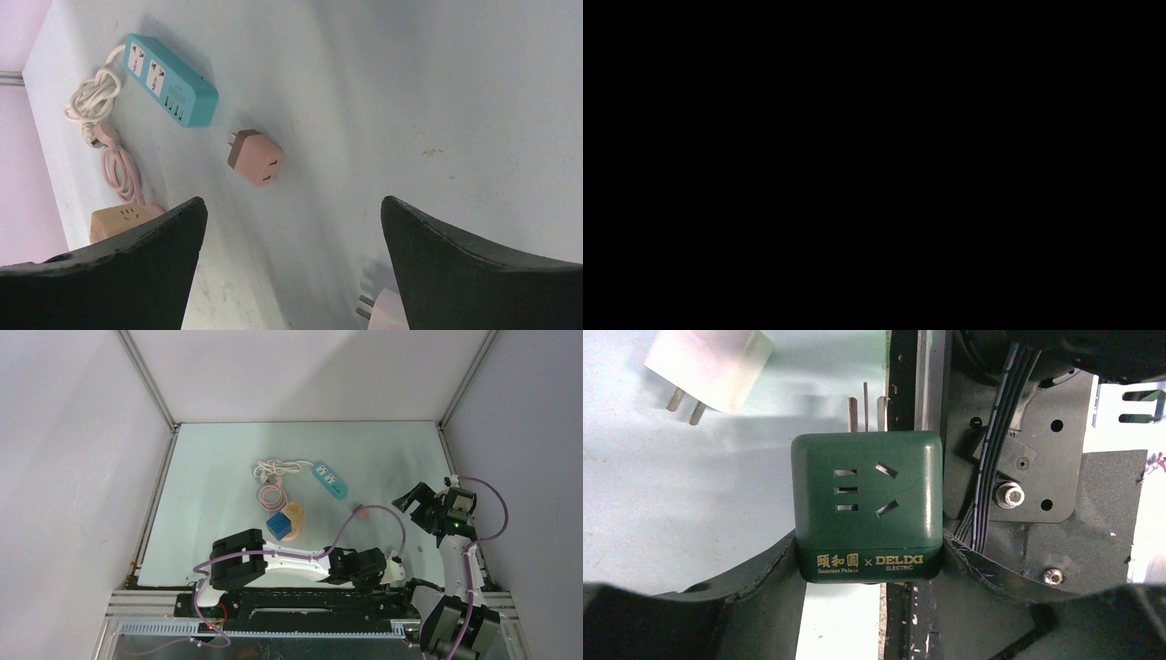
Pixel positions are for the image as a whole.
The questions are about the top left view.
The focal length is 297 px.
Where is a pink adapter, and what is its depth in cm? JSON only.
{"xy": [255, 158], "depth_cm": 27.8}
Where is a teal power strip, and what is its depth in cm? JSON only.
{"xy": [172, 79], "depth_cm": 33.0}
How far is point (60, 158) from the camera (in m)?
0.683
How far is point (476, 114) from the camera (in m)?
0.191
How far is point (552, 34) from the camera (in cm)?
16.4
